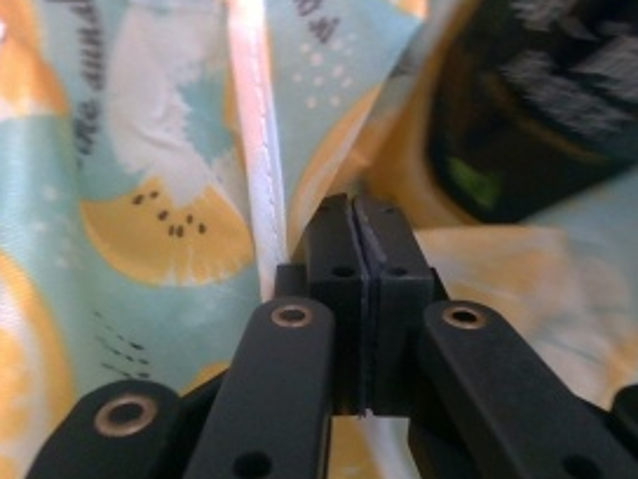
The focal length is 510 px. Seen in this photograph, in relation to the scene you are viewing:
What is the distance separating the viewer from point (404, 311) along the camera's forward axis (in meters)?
0.083

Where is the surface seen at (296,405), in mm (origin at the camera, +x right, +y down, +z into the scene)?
(-3, 20, 61)

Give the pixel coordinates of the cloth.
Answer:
(172, 146)

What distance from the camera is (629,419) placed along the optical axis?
58 mm

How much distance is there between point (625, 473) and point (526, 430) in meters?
0.010

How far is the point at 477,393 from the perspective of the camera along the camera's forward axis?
0.064m

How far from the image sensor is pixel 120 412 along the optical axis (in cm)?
6.1

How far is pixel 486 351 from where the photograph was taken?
0.072 m

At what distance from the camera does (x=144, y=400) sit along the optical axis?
0.061m

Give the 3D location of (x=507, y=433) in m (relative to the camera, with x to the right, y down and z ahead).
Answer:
(0.021, 0.022, 0.057)

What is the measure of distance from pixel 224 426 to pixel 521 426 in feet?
0.111

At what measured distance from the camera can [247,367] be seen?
6.4 centimetres

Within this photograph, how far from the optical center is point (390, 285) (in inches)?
3.22
